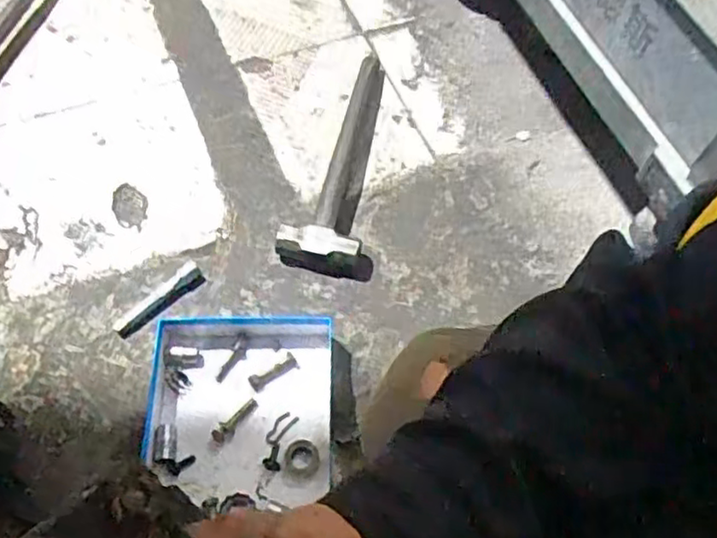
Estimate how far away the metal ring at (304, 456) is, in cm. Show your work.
Edge pixels: (302, 439), (302, 478)
True size ≈ 4.4 cm
Apparent size = 478 - 439 = 39 px
Focal length ≈ 670 px
Depth = focal length × true size / apparent size = 670 × 4.4 / 39 = 75.6 cm
